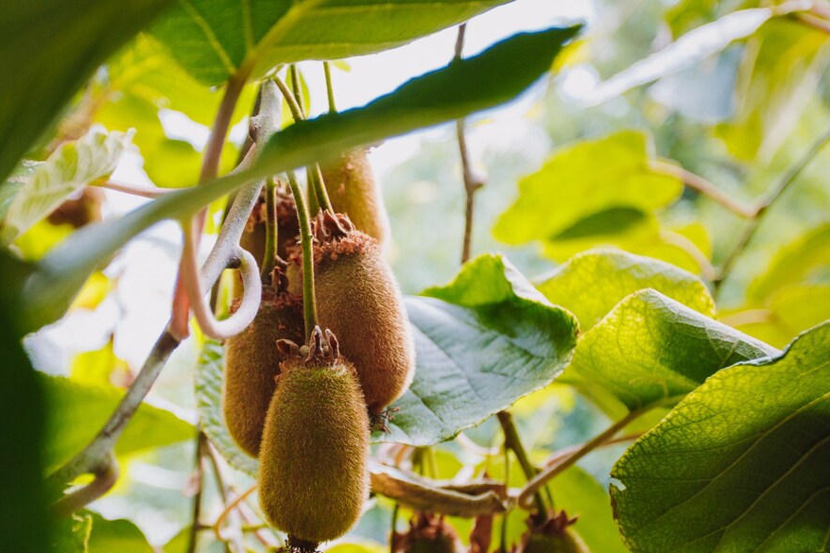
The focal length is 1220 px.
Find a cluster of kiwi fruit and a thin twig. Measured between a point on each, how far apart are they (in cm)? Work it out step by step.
Cluster of kiwi fruit: at (319, 365), depth ≈ 37.8 cm
Thin twig: at (574, 457), depth ≈ 47.9 cm
Difference across the image ≈ 11.1 cm
Depth difference = 47.9 − 37.8 = 10.1 cm
Distance = √(difference across the image² + depth difference²) = √(11.1² + 10.1²) = 15.0 cm
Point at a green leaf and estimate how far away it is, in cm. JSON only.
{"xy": [303, 149], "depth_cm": 28.3}
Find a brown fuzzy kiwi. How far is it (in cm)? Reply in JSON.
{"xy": [315, 447], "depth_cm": 36.5}
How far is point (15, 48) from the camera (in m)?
0.254
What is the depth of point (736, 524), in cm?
44.9
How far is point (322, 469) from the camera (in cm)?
36.5
